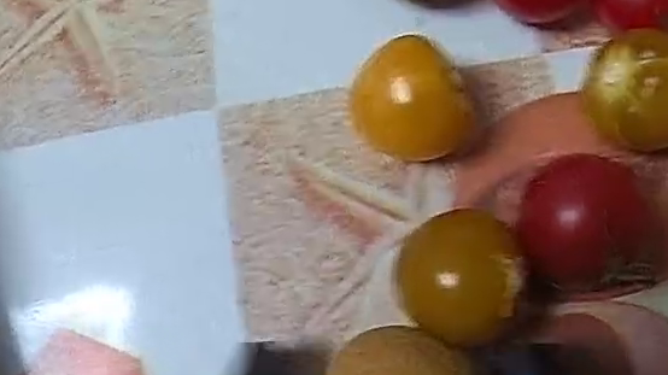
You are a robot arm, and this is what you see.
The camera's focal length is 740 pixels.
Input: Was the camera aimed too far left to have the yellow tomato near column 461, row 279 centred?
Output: yes
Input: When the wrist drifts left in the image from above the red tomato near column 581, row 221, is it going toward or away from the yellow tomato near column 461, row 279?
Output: toward
